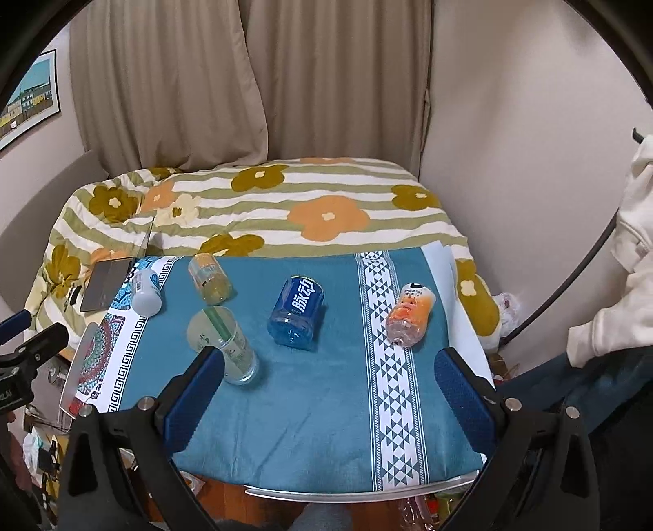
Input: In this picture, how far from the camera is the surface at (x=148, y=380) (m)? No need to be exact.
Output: 0.30
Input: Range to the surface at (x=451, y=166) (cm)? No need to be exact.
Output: 102
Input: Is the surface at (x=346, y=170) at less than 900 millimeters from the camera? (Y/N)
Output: N
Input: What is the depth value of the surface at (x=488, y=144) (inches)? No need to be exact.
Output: 29
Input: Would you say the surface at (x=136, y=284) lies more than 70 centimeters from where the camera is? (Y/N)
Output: N
